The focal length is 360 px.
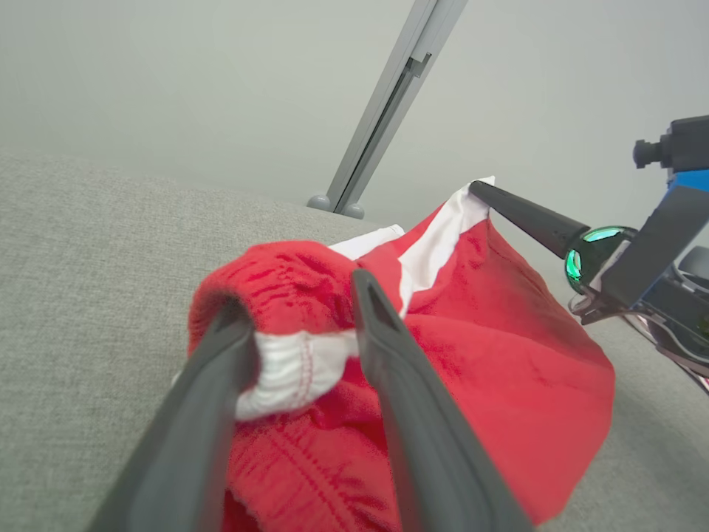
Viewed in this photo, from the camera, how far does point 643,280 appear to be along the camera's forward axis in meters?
0.205

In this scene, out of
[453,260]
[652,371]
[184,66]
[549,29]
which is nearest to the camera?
[453,260]

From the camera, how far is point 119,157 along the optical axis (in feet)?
1.665

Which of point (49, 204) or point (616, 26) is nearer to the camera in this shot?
point (49, 204)

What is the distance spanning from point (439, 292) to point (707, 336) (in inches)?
5.83

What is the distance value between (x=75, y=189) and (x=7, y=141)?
0.420 meters

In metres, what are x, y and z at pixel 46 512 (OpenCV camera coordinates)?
(-0.091, 0.074, 0.097)

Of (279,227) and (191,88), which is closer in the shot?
(279,227)

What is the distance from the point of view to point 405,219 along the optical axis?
2.382 ft

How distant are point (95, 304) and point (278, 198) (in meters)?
0.489

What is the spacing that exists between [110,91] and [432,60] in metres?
0.457

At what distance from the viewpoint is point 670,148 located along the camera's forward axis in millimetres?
207

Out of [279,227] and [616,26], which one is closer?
[279,227]

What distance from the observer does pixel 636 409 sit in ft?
0.958

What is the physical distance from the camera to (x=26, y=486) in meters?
0.099

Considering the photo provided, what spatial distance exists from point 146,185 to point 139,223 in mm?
53

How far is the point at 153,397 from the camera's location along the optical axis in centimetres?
13.5

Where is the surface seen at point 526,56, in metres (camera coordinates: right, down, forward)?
(0.261, -0.320, 0.563)

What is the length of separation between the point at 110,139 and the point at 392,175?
456 mm

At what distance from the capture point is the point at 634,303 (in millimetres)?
205

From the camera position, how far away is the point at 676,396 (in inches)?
13.66

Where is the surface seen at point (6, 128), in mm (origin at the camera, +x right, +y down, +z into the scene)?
(-486, -193, 441)

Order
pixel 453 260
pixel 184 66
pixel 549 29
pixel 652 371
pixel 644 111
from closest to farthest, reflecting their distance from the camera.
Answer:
1. pixel 453 260
2. pixel 652 371
3. pixel 184 66
4. pixel 549 29
5. pixel 644 111
